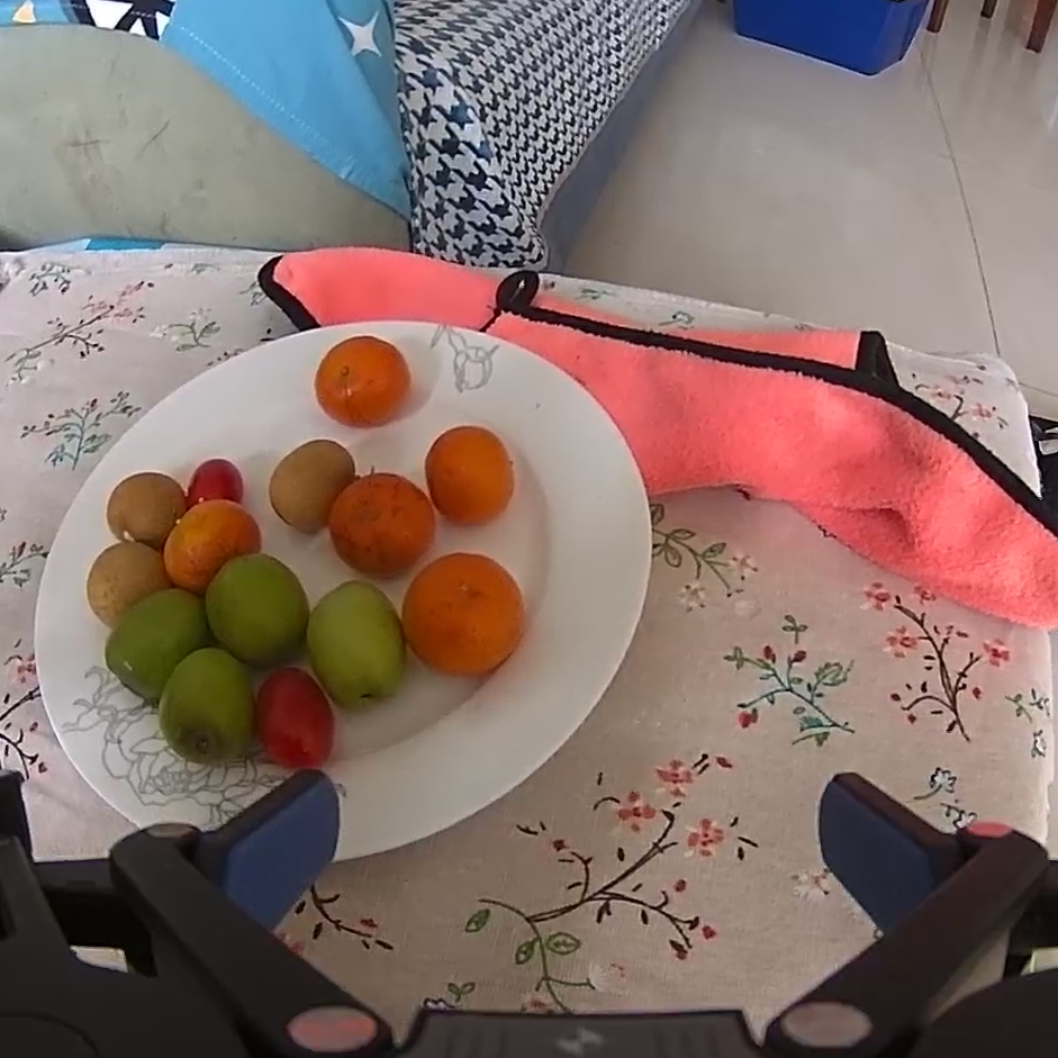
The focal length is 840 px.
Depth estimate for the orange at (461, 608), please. 21.8cm
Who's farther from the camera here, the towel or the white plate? the towel
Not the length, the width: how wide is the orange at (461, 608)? 3.3cm
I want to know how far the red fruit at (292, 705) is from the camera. 21.1cm
